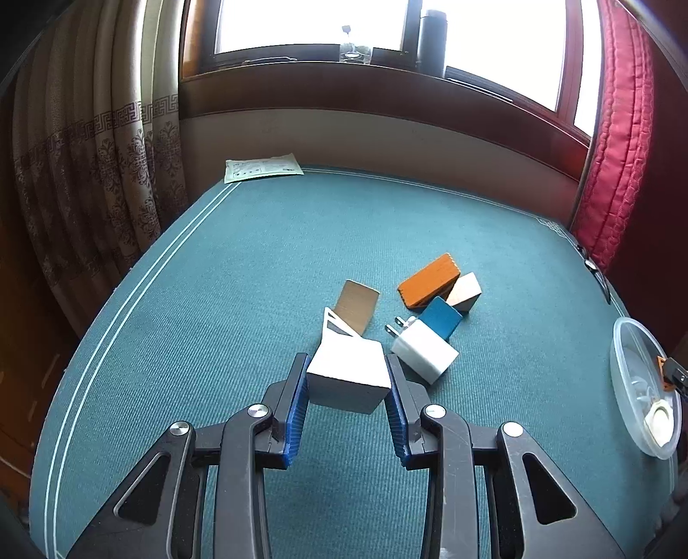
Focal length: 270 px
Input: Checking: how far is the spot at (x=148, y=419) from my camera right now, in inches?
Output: From where the picture was taken, the spot at (x=148, y=419) is about 5.2 in away.
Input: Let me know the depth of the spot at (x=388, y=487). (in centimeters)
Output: The camera is separated from the spot at (x=388, y=487) by 12.8 cm.
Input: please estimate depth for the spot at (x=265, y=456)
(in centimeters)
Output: The distance between the lens and the spot at (x=265, y=456) is 6.2 cm.
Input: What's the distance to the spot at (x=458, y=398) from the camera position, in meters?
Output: The spot at (x=458, y=398) appears at a camera distance of 0.176 m.
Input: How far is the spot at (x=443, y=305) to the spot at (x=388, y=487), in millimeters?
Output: The 3D distance between the spot at (x=443, y=305) and the spot at (x=388, y=487) comes to 146 mm.
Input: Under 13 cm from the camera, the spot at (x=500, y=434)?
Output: yes
